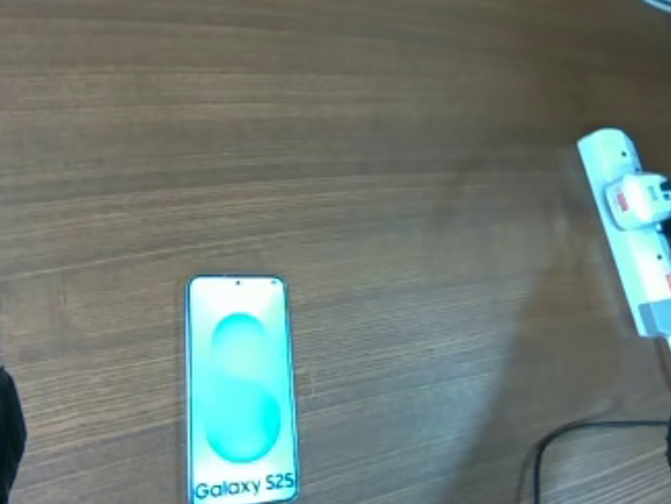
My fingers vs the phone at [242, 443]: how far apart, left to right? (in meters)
Close to 0.072m left.

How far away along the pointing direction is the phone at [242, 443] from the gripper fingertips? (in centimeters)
23.3cm more.

